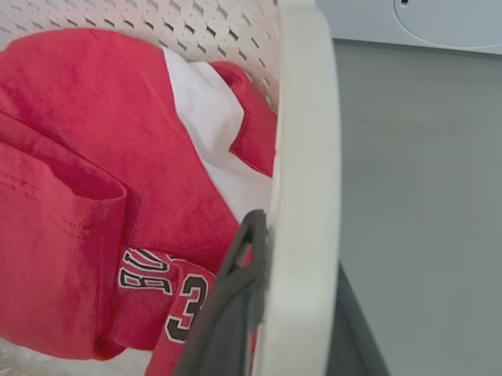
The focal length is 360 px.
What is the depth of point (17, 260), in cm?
15.2
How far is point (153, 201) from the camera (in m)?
0.159
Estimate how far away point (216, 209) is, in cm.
15.6
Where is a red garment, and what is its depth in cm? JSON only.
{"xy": [81, 227], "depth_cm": 14.5}
